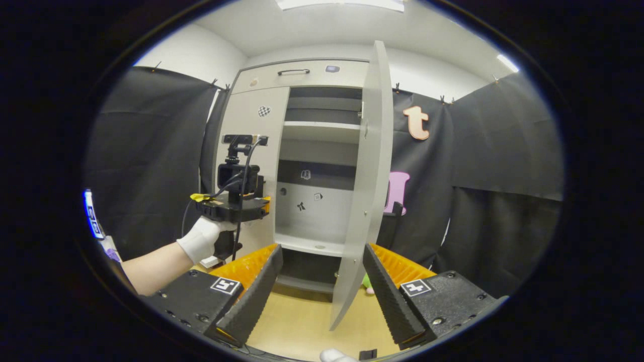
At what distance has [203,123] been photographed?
0.306 m

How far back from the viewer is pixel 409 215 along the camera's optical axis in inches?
13.56

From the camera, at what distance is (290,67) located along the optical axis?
0.157 meters

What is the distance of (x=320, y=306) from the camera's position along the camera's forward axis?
19.8 cm

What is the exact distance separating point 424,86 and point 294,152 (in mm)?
448

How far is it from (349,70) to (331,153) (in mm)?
160

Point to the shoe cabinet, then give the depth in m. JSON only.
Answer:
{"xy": [302, 80], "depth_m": 0.158}

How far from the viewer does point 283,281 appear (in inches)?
8.23

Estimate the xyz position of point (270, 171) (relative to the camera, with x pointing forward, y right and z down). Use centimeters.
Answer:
(17.0, -5.8, -1.7)

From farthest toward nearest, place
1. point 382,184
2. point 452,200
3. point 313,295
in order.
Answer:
1. point 452,200
2. point 313,295
3. point 382,184

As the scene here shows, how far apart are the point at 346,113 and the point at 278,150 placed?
15.4 centimetres

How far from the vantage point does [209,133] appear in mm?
329

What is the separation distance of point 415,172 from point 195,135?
562 mm

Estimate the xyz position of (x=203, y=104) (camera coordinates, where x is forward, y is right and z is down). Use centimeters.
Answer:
(29.2, -32.3, -24.7)

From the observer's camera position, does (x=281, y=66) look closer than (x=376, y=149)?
No

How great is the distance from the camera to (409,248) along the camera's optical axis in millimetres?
348

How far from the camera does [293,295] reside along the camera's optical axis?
21.9 cm

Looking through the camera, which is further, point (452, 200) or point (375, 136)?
point (452, 200)
